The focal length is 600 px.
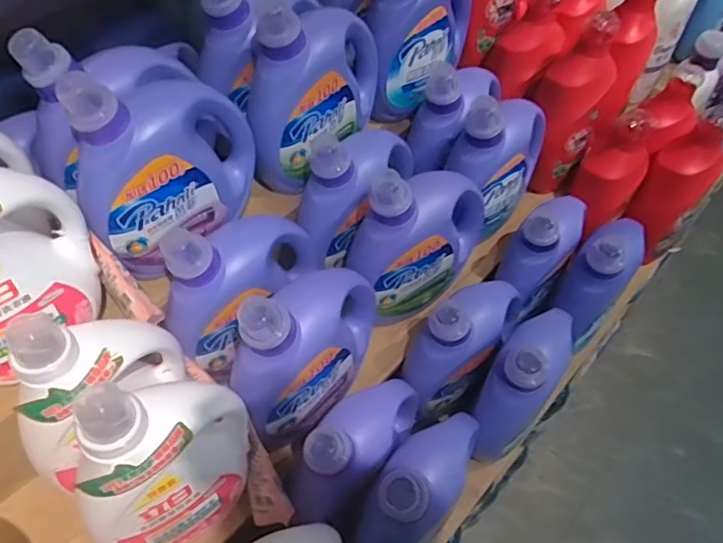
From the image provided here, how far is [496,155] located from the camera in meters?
0.96

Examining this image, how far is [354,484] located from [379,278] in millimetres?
295

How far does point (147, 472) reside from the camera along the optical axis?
0.58 metres

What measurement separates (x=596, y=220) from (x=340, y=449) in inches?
33.58

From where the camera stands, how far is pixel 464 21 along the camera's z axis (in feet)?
3.67

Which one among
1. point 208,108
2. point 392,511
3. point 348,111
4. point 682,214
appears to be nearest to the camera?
point 392,511

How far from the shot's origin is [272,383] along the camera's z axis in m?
0.70

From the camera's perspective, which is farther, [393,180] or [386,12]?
[386,12]

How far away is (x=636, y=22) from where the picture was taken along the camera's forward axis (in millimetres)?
1301

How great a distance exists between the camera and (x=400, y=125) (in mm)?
1107

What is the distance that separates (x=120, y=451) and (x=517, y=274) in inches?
28.23

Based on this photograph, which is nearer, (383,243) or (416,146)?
(383,243)

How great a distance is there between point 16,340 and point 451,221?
0.59 metres

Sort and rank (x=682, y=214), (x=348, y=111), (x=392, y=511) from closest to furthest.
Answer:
(x=392, y=511) → (x=348, y=111) → (x=682, y=214)

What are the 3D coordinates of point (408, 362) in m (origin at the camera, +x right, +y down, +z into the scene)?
(0.072, 0.138, 0.914)

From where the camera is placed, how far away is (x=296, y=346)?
0.69 meters

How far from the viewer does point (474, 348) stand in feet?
3.00

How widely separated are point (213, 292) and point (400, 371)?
13.16 inches

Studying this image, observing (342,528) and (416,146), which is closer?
(342,528)

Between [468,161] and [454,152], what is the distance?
0.03 metres

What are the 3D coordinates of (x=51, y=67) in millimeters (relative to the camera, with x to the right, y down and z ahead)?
(-359, -236, 696)

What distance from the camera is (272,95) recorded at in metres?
0.84

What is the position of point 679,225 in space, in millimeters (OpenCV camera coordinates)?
(691, -99, 1320)
